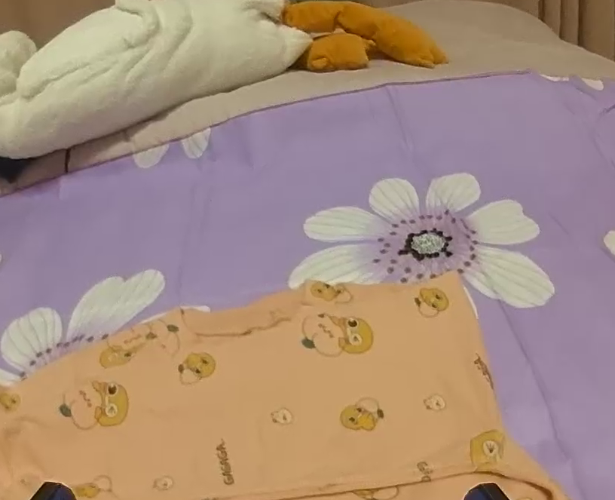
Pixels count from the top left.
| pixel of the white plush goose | (138, 62) |
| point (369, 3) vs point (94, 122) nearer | Point (94, 122) |
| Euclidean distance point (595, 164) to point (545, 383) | 14 inches |
